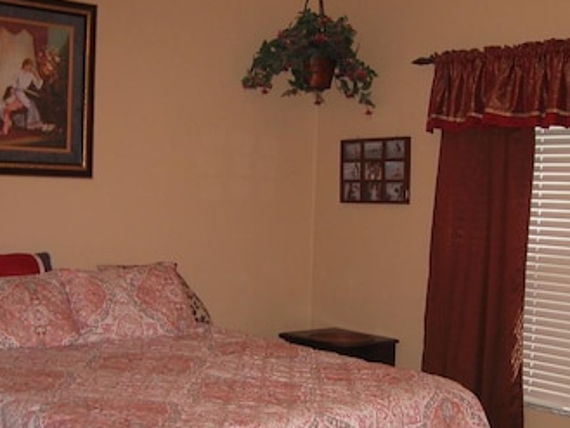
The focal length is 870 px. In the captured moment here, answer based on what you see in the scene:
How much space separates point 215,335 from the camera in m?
3.88

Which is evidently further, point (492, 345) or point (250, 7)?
point (250, 7)

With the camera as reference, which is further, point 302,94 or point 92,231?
point 302,94

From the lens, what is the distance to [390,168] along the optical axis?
4622 millimetres

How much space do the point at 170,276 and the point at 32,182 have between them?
2.55 ft

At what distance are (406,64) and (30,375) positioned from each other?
8.44 feet

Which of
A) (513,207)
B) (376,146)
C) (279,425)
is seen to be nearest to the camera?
(279,425)

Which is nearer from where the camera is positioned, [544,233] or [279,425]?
[279,425]

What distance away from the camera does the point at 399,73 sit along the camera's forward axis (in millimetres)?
4604

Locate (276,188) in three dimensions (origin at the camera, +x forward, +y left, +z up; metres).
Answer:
(4.94, 0.05, 0.14)

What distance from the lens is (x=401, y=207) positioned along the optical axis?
459 centimetres

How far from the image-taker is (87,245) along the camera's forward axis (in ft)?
13.9

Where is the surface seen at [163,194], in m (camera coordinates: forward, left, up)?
(4.50, 0.62, 0.10)

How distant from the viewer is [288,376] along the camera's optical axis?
301cm

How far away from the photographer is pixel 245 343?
3646 mm

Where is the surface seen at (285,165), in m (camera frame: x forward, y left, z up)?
(4.98, 0.00, 0.27)

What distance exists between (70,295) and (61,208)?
2.03 ft

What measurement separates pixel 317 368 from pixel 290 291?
1.88 m

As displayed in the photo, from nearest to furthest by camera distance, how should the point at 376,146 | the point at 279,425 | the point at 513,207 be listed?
the point at 279,425 → the point at 513,207 → the point at 376,146

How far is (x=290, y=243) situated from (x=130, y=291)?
1.40m

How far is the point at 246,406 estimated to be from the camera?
2.58 meters

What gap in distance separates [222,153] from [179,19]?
0.72m

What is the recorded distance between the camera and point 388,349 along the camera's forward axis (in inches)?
178
